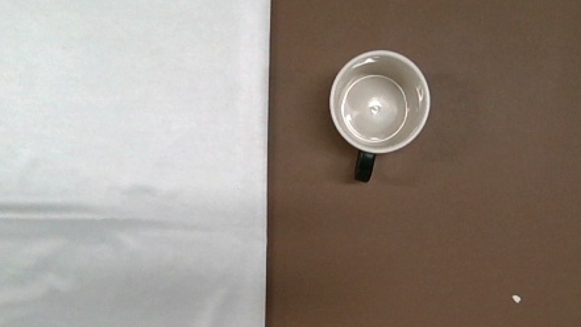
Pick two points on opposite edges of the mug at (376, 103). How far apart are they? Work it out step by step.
Actual span ~ 10.4 cm
Edges: (343, 135), (417, 66)
Span in the image = sqrt((417 - 343)**2 + (135 - 66)**2) = 101 px
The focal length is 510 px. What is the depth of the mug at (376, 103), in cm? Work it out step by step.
Depth = focal length * actual span / span in the image = 510 * 10.4 / 101 = 52.5 cm
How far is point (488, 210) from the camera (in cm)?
57.8
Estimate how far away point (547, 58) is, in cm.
55.2
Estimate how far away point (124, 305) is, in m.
0.603
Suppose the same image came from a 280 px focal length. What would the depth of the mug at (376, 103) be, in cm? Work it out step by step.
Depth = focal length * actual span / span in the image = 280 * 10.4 / 101 = 28.8 cm
